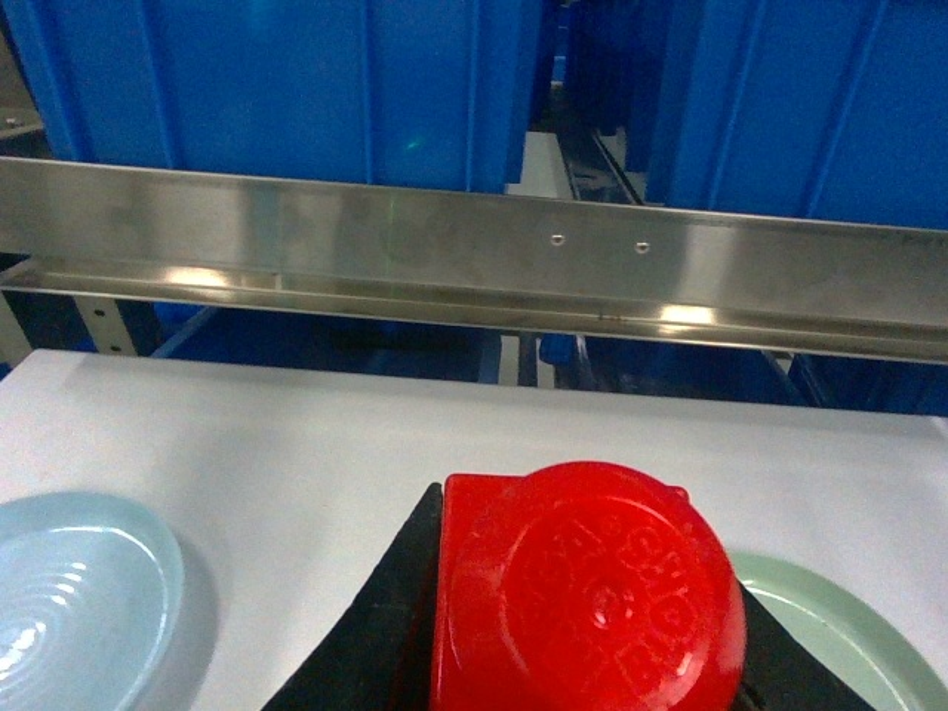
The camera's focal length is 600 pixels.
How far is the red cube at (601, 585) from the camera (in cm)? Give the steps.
True span ≈ 3.3 cm
Edge pixels: (437, 585), (738, 585)
Span in the image = 738 - 437 = 301 px
Depth = focal length * true span / span in the image = 600 * 3.3 / 301 = 6.6 cm
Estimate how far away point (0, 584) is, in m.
0.34
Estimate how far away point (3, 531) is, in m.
0.36
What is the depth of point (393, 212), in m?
0.39
